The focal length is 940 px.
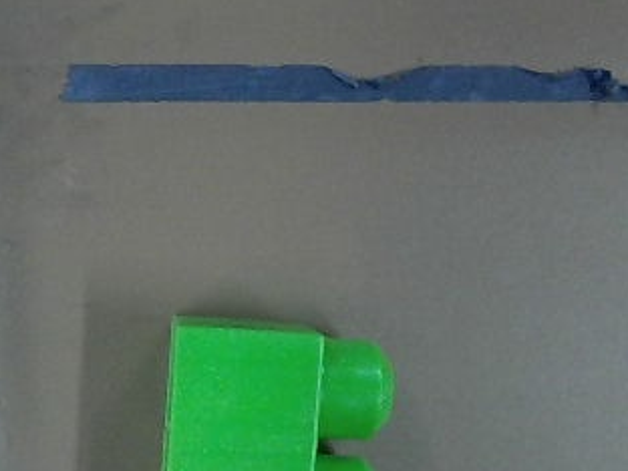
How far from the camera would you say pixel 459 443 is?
271 mm

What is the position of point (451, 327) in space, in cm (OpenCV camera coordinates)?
(3.9, 2.6, 27.1)

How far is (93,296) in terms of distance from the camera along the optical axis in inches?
9.99

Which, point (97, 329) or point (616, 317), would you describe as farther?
point (616, 317)

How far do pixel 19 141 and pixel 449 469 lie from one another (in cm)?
15.3

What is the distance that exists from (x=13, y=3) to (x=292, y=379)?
0.125 meters

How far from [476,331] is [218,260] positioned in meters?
0.077

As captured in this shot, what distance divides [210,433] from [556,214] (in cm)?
11.9

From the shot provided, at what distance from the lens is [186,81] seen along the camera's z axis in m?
0.258

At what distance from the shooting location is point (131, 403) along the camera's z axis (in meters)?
0.255

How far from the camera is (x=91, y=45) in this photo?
0.834 feet

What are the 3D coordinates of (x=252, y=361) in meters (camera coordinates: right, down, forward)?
(-0.015, 0.031, 0.228)

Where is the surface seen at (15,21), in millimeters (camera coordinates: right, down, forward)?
(-80, -58, 251)

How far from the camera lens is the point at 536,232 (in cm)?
27.5

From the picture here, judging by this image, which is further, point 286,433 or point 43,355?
point 43,355

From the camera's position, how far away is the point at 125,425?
10.04 inches

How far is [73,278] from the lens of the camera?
253 millimetres

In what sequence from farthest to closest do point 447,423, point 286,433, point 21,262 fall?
point 447,423, point 21,262, point 286,433

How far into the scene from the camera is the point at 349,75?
10.48 inches

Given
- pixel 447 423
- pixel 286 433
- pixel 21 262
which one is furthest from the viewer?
pixel 447 423

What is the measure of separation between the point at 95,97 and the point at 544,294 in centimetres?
13.8

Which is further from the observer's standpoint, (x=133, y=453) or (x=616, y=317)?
(x=616, y=317)
